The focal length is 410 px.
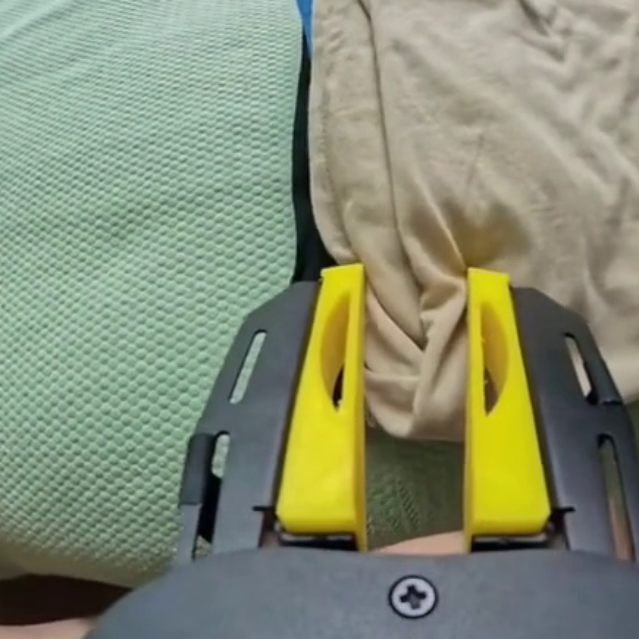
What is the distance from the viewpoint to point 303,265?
27.7 centimetres

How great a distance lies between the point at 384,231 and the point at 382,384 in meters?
0.076

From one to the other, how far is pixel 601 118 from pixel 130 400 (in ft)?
1.324

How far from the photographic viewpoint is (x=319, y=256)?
26.1cm

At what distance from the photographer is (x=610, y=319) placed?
21.3 cm

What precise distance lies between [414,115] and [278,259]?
150 millimetres

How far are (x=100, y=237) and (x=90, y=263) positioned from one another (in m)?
0.024

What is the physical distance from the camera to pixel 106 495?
282mm

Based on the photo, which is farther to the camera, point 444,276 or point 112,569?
point 112,569

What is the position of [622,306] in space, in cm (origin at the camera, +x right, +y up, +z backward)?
(19.2, 0.6, -21.4)

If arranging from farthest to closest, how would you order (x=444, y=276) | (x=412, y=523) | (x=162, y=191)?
(x=162, y=191) > (x=412, y=523) > (x=444, y=276)

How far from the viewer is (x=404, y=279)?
0.197 metres

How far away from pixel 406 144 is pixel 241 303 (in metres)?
0.164

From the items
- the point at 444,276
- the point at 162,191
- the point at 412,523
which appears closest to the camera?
the point at 444,276

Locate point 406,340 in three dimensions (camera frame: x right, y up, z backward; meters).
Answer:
(0.041, -0.010, -0.192)

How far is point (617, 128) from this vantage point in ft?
0.745

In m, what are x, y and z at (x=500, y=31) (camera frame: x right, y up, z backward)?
(0.116, 0.204, -0.223)

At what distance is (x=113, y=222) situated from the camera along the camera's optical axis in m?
0.334

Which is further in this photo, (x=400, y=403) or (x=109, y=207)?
(x=109, y=207)

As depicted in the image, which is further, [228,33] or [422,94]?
[228,33]

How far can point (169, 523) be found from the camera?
11.03 inches

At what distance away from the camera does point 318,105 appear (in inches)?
9.50

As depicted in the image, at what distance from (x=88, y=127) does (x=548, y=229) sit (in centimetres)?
41.6
